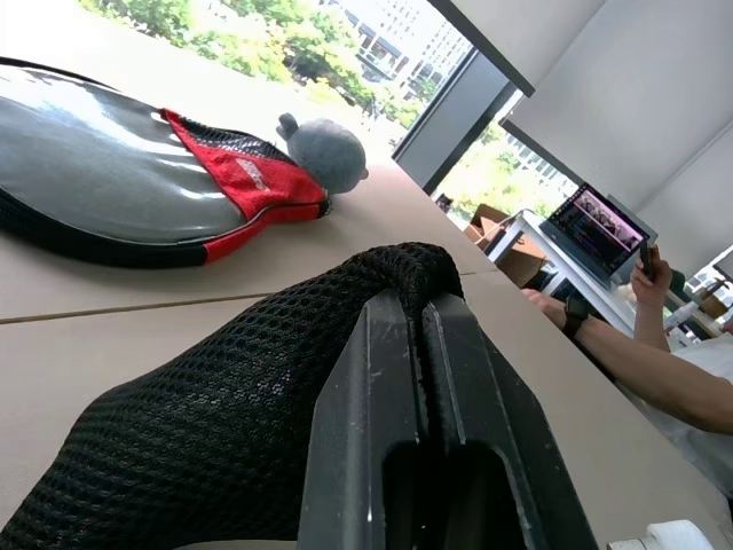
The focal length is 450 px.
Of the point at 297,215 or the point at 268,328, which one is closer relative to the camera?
the point at 268,328

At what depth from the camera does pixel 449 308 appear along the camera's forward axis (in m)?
0.082

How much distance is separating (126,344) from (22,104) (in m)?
0.145

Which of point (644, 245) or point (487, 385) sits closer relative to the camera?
point (487, 385)

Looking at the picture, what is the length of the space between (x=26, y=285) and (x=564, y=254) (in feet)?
3.260

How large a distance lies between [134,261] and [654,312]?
93.6 cm

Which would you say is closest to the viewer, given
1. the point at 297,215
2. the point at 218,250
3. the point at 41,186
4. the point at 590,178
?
the point at 41,186

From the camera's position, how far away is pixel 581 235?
42.34 inches

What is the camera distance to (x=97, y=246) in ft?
0.723

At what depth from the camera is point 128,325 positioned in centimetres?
21.1

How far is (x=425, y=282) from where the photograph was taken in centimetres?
9.0

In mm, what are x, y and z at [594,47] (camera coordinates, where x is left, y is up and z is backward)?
(-481, 488, -959)

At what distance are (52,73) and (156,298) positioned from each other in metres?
0.161

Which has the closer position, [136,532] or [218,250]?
[136,532]

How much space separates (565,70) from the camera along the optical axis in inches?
38.17

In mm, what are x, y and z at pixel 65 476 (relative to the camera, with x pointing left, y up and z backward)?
(73, -48, -110)

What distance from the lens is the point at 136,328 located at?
0.213m

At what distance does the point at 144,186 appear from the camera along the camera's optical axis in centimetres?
26.3

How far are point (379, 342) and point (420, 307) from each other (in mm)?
17

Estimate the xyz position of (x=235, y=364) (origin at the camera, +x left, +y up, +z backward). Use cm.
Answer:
(3.0, -2.0, -10.2)

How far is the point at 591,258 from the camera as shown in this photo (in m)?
1.081

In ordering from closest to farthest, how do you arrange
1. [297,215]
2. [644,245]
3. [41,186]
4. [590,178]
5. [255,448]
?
[255,448] → [41,186] → [297,215] → [644,245] → [590,178]

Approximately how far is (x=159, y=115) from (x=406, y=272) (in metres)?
0.307
